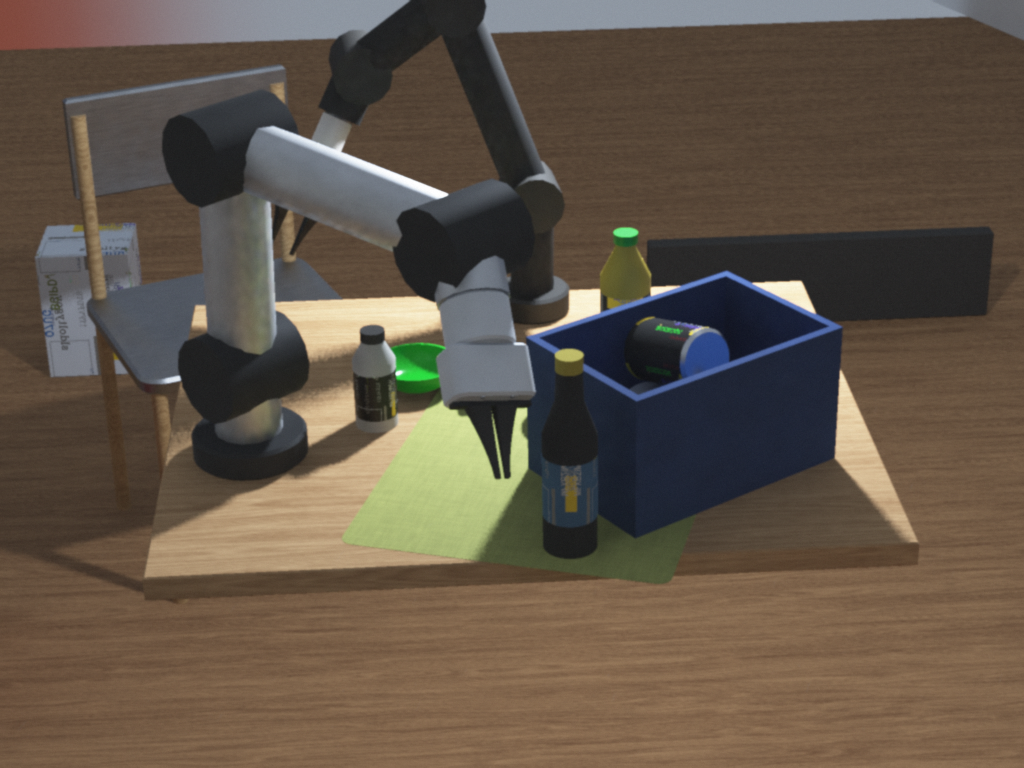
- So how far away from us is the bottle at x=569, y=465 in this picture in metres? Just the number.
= 2.18
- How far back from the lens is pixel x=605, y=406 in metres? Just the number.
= 2.25
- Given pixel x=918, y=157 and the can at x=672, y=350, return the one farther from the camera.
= pixel x=918, y=157
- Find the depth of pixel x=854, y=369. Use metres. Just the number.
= 4.60
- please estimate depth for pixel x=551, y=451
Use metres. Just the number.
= 2.18
